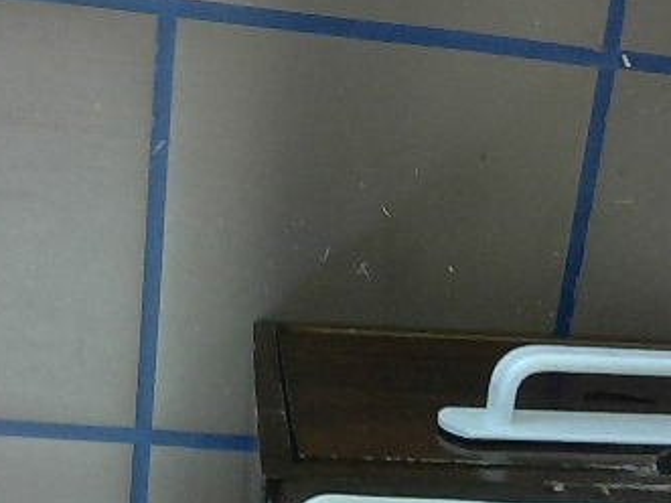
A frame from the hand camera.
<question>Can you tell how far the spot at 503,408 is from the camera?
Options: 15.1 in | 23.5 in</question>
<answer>15.1 in</answer>
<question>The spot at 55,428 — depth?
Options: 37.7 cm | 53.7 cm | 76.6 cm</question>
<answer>53.7 cm</answer>
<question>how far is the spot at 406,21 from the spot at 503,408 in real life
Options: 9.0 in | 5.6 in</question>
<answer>9.0 in</answer>
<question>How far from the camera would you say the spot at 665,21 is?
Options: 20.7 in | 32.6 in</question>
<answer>20.7 in</answer>
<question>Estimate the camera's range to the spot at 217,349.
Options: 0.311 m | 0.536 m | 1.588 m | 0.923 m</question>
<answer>0.536 m</answer>
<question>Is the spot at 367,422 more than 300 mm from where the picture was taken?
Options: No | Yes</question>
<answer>Yes</answer>
